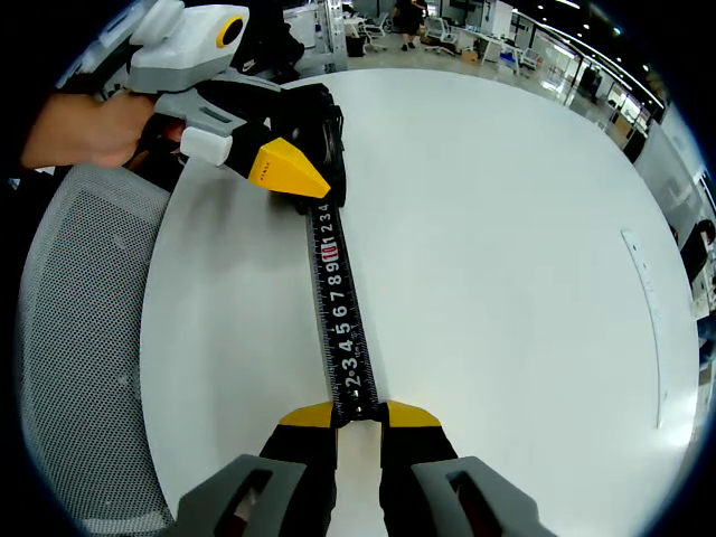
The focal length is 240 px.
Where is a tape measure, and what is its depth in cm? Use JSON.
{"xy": [349, 369], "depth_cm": 11.1}
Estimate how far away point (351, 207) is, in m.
0.176
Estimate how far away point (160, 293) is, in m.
0.161
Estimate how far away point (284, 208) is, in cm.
18.0
